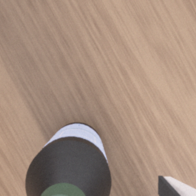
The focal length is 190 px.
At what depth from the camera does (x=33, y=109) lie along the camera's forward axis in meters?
0.242

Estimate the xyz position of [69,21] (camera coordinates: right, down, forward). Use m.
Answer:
(-0.037, -0.099, 0.244)

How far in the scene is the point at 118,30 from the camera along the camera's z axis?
24.7 cm

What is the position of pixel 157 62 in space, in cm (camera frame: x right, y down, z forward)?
(7.8, -4.6, 25.0)

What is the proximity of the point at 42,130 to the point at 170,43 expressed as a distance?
20.4 cm

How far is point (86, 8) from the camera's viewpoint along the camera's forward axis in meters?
0.245

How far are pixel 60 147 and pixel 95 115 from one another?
0.370ft

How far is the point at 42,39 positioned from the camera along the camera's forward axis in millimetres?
242

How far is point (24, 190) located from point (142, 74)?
21.5 centimetres

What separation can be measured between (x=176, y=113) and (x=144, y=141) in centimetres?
5.8

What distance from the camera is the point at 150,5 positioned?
0.817 feet

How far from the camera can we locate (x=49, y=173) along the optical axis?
0.120 m

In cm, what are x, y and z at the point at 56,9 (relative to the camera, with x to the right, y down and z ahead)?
(-5.4, -11.5, 24.3)

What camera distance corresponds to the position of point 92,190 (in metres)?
0.121

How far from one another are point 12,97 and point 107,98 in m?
0.122

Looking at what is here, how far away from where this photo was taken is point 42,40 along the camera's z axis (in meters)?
0.242

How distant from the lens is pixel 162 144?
0.251 metres
